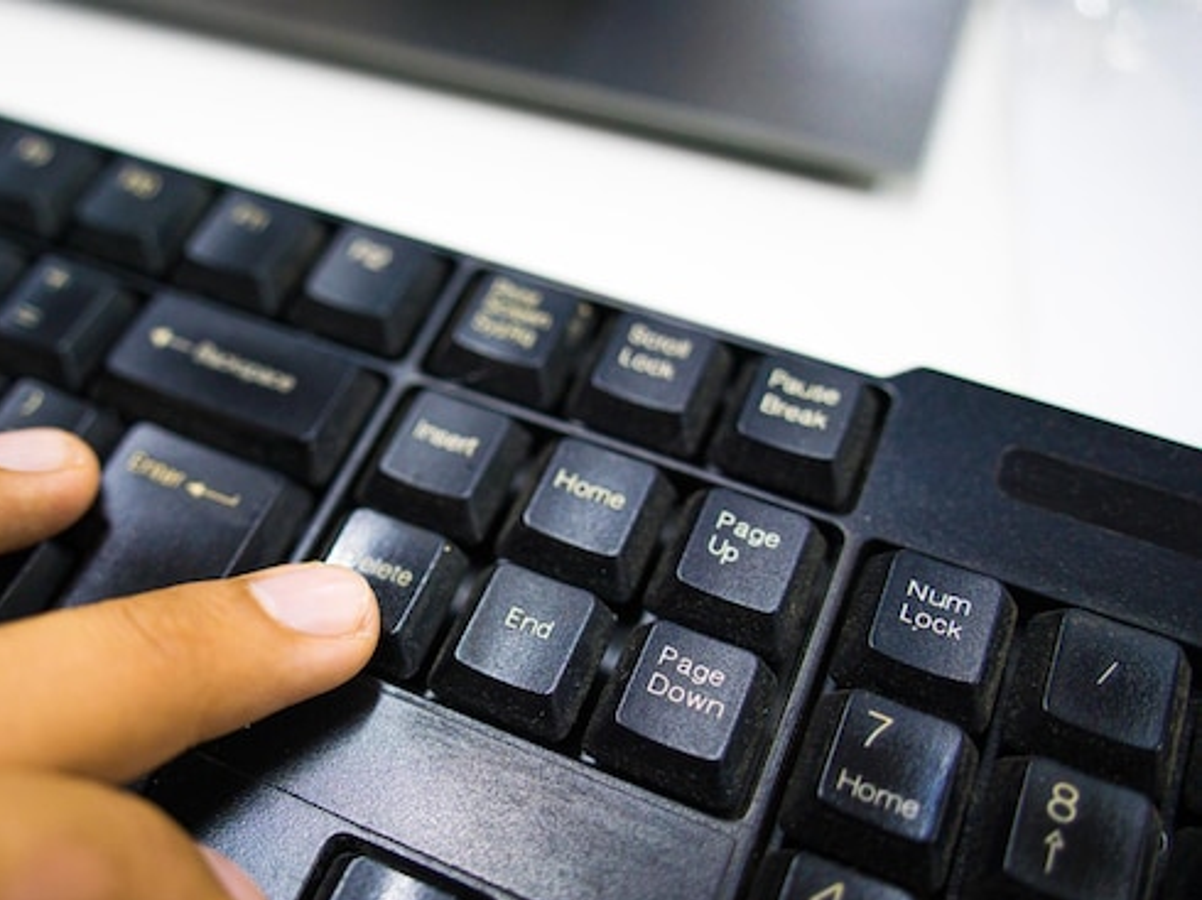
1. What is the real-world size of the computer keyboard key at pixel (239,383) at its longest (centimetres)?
3 centimetres
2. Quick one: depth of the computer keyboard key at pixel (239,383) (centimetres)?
24 centimetres
